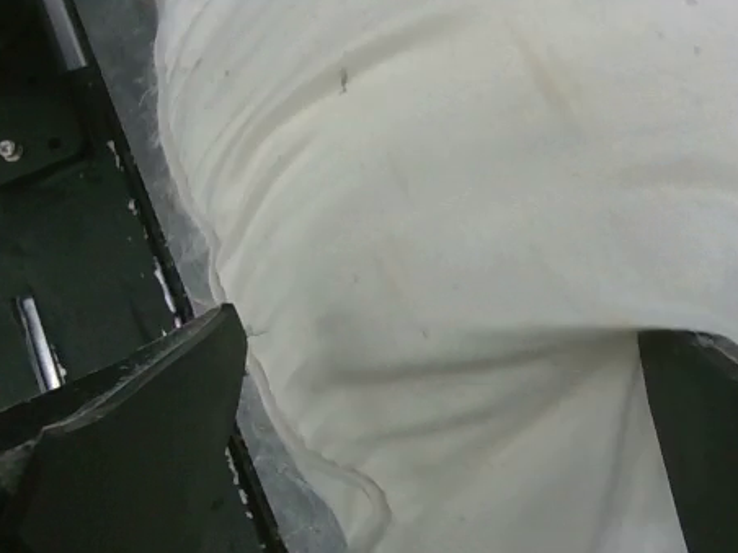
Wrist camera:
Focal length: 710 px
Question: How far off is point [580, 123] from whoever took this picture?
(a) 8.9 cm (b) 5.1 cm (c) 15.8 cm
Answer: c

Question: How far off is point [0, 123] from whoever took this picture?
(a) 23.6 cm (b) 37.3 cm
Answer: b

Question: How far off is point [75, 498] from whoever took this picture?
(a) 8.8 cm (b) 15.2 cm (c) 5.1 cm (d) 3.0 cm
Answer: a

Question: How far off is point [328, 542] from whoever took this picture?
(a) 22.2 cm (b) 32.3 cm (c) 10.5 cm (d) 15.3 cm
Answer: b

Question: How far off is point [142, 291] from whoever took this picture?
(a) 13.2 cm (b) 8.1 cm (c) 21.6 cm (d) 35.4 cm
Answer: d

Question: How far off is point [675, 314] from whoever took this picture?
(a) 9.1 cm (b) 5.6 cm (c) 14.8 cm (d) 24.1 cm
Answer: c

